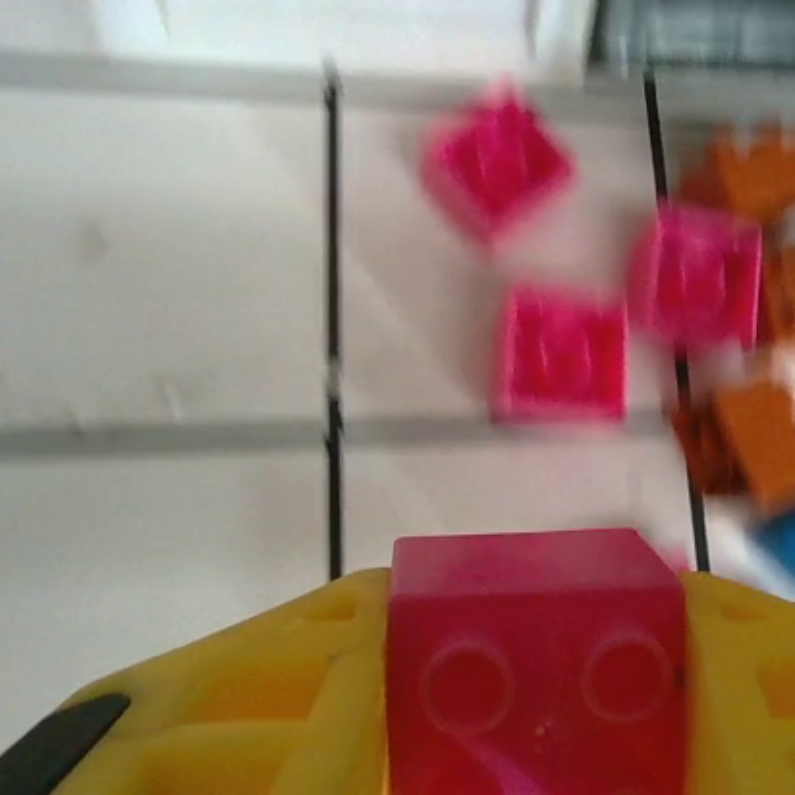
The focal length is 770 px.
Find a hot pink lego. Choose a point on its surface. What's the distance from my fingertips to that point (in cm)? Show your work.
Where the fingertips would meet: at (524, 614), depth ≈ 9.4 cm
Hot pink lego: at (562, 369), depth ≈ 19.6 cm
Ahead = object depth − fingertip depth = 19.6 − 9.4 = 10.2 cm
Right of the fingertips ≈ 1.1 cm
Down from the fingertips ≈ -2.6 cm
Straight-line distance = √(ahead² + right² + down²) = √(10.2² + 1.1² + (-2.6)²) = 10.6 cm
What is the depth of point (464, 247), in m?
0.22
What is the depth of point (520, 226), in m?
0.22
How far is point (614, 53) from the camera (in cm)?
20.6
